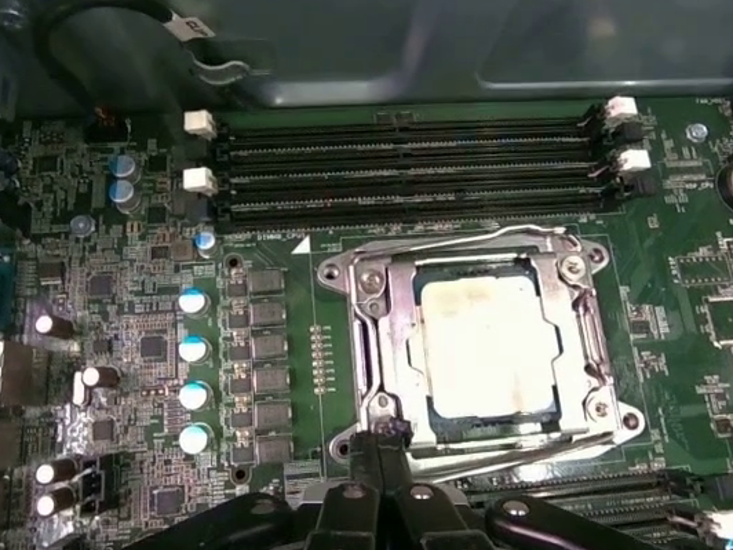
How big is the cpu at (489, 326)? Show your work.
Real span: about 4.5 cm
Edges: (486, 275), (496, 417)
Span in the image = sqrt((496 - 486)^2 + (417 - 275)^2) = 142 px
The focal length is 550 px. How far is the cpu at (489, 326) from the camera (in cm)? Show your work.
Distance = focal length * real span / span in the image = 550 * 4.5 / 142 = 17.4 cm
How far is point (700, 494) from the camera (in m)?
0.163
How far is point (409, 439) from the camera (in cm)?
16.7
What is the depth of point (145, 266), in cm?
18.2
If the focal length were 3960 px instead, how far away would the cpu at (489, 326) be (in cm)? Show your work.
Distance = focal length * real span / span in the image = 3960 * 4.5 / 142 = 125.5 cm
